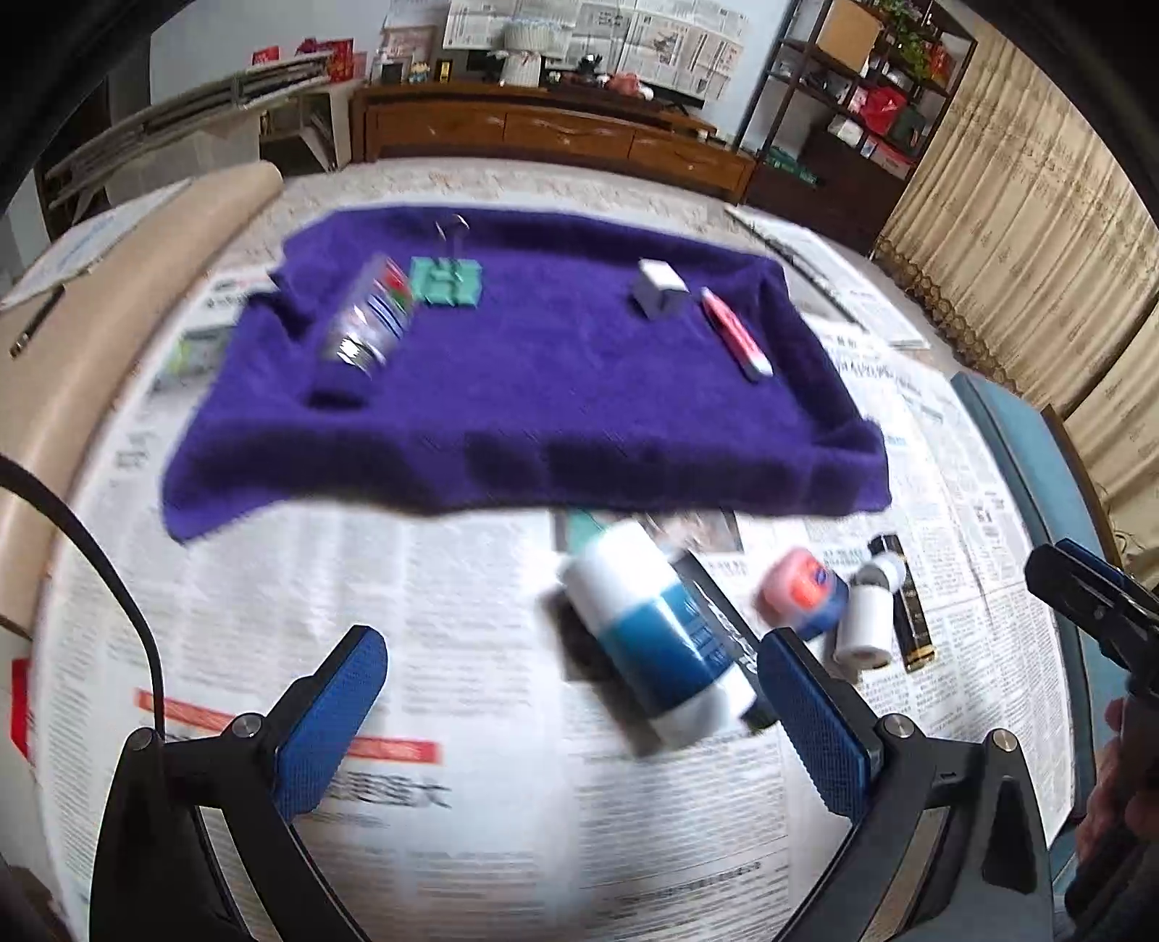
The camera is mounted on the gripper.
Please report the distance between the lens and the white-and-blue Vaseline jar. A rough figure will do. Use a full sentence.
The white-and-blue Vaseline jar appears at a camera distance of 14 cm.
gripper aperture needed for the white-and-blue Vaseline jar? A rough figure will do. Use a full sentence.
The estimated width of the white-and-blue Vaseline jar is 3 cm.
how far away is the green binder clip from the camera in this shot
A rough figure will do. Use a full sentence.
The distance between the camera and the green binder clip comes out to 23 cm.
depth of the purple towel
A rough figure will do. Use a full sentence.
From the viewpoint of this photo, the purple towel is 21 cm away.
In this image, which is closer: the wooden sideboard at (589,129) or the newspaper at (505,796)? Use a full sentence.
Comparing the wooden sideboard at (589,129) and the newspaper at (505,796), the smaller distance from the camera belongs to the newspaper.
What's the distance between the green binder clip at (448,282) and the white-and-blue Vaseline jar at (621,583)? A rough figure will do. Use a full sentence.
Between the green binder clip at (448,282) and the white-and-blue Vaseline jar at (621,583), the distance is 20 cm.
